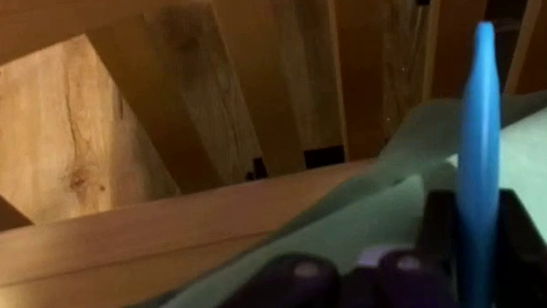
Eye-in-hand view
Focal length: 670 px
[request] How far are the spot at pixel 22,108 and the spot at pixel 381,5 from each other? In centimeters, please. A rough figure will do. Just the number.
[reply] 106
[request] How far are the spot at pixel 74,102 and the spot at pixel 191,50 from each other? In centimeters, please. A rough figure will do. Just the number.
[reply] 22
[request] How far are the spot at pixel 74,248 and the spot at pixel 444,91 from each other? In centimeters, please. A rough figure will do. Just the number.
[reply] 19
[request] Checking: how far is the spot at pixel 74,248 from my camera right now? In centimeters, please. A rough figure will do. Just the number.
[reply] 26
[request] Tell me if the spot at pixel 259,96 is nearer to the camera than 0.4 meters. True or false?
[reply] True.
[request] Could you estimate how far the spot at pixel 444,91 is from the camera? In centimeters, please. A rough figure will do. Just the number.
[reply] 33
